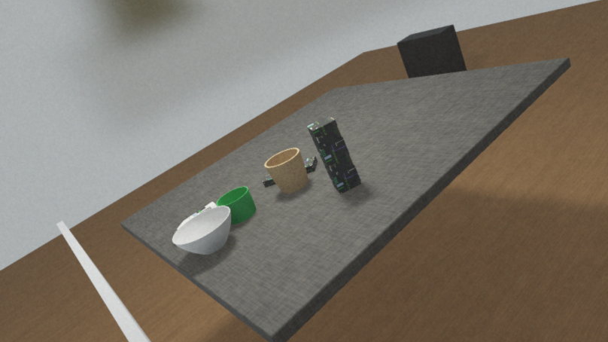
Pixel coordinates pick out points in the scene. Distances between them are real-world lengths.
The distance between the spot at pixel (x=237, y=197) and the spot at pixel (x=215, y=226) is 4.5 inches.
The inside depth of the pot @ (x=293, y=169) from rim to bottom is 3.4 inches.
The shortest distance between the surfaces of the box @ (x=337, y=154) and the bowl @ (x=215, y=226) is 10.1 inches.
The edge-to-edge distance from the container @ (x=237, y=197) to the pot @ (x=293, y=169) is 2.7 inches.
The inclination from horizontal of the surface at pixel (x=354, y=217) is 0°.
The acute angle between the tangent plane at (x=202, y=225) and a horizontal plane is 58°.
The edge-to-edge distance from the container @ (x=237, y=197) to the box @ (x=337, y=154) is 8.8 inches.
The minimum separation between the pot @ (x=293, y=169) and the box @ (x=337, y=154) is 4.0 inches.
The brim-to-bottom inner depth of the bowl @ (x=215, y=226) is 2.3 inches.
